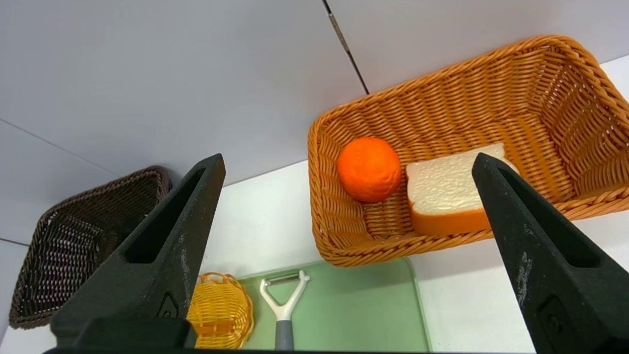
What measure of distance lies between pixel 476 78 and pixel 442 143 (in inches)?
3.43

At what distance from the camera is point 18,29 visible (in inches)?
12.10

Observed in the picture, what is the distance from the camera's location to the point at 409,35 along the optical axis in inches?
12.99

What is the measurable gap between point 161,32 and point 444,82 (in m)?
0.30

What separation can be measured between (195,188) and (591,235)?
38.8cm

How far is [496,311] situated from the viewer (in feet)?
1.06

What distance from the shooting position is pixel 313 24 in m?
0.32

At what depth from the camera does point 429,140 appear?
16.55 inches

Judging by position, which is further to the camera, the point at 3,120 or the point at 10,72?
the point at 3,120

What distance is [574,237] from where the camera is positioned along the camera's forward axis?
81mm

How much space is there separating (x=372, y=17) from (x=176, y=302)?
0.996 ft

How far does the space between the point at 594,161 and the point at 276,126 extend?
34.8 centimetres

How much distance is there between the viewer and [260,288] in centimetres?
43.5

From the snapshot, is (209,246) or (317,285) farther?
(209,246)

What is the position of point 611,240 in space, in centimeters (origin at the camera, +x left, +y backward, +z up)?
(-29.1, -31.4, -6.2)

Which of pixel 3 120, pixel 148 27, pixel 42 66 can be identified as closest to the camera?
pixel 148 27

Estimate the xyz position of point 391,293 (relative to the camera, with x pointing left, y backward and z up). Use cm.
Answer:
(-8.8, -37.1, -13.3)

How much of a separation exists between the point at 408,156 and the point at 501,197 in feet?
1.09

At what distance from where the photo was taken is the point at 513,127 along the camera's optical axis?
38.0 centimetres

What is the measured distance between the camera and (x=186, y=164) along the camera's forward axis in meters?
0.51

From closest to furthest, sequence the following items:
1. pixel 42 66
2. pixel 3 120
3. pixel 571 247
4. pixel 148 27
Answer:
1. pixel 571 247
2. pixel 148 27
3. pixel 42 66
4. pixel 3 120

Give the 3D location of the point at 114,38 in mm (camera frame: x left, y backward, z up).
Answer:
(193, -318, 134)
